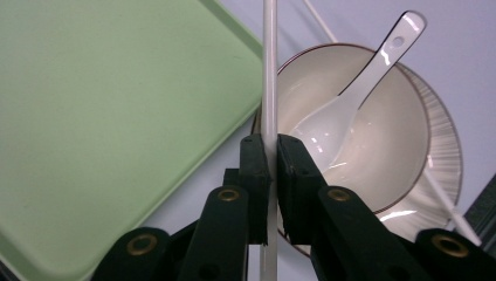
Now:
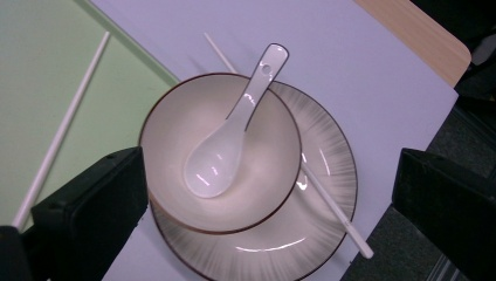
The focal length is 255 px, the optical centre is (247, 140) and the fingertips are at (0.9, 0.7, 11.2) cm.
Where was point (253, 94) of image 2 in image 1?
[377, 69]
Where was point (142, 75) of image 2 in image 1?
[227, 42]
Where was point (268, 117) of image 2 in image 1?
[387, 96]
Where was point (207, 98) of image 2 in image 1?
[319, 72]
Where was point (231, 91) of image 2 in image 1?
[346, 65]
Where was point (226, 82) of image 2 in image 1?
[347, 54]
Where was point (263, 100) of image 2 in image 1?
[387, 76]
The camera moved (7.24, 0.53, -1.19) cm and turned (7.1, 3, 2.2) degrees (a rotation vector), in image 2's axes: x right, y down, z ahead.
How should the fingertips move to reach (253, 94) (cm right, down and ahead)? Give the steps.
In image 1: (377, 69)
Lens distortion: small
With the camera's turn undone = (377, 69) rotated by (-7.1, -3, -2.2) degrees = (355, 99)
Disparity in x = 355 - 253 = 102 px
Pixels from centre = 355 - 247 = 108 px
Depth = (focal length * move right - pixels from centre * move ahead) / disparity = (255 * 7.24 - 108 * (-1.19)) / 102 = (1846.2 - (-128.52)) / 102 = 1974.72 / 102 = 19.4 cm
Right of the camera = (x - centre x) * depth / focal length = (253 - 247) * 19.4 / 255 = 0.5 cm
Down from the camera = (y - centre y) * depth / focal length = (94 - 140) * 19.4 / 255 = -3.5 cm
Offset = (right, down, depth) - fingertips = (0.5, -3.5, 19.4) - (0.9, 0.7, 11.2) = (-0.4, -4.2, 8.2) cm
Between the fingers? no
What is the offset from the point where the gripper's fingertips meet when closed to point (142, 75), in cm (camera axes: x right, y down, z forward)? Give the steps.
In image 1: (227, 42)
Lens distortion: small
With the camera's turn undone = (227, 42) rotated by (-7.1, -3, -2.2) degrees = (211, 77)
Disparity in x = 211 - 142 = 69 px
Pixels from centre = 211 - 247 = -36 px
Depth = (focal length * move right - pixels from centre * move ahead) / disparity = (255 * 7.24 - (-36) * (-1.19)) / 69 = (1846.2 - 42.84) / 69 = 1803.36 / 69 = 26.1 cm
Right of the camera = (x - centre x) * depth / focal length = (142 - 247) * 26.1 / 255 = -10.7 cm
Down from the camera = (y - centre y) * depth / focal length = (75 - 140) * 26.1 / 255 = -6.7 cm
Offset = (right, down, depth) - fingertips = (-10.7, -6.7, 26.1) - (0.9, 0.7, 11.2) = (-11.6, -7.4, 14.9) cm
Between the fingers? no
